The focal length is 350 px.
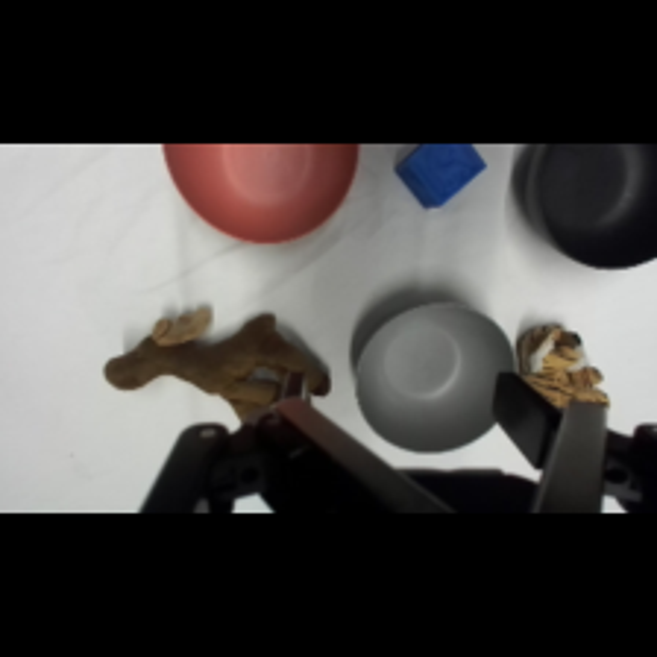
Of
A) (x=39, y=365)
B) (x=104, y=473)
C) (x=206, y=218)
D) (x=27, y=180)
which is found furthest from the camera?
(x=104, y=473)

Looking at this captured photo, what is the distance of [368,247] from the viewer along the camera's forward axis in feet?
1.295

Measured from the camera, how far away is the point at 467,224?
15.44 inches

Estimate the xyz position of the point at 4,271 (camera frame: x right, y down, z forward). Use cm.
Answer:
(-35.4, -6.7, 38.6)

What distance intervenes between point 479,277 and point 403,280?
8.8 centimetres

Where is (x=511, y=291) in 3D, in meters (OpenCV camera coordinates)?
(0.212, -0.048, 0.414)

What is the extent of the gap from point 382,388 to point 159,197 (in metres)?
0.325

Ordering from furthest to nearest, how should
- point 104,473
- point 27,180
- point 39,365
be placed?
point 104,473 → point 39,365 → point 27,180

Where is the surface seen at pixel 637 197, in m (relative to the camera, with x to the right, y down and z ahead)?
(0.333, -0.146, 0.383)

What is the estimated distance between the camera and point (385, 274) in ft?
1.322

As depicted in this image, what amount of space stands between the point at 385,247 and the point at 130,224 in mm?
276

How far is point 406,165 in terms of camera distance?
0.334 m

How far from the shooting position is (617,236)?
1.254 ft

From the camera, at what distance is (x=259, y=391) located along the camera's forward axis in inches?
15.60

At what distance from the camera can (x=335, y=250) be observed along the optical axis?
15.50 inches

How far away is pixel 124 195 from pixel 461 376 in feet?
1.400

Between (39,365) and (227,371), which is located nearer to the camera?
(227,371)

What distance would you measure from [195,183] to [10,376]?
0.327 m

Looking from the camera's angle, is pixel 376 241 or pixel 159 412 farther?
pixel 159 412

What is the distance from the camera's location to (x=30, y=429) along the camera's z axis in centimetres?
43.8

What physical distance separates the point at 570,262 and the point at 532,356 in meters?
0.120

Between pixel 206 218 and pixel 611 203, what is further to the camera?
pixel 611 203

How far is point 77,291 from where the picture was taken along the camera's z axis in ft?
1.297
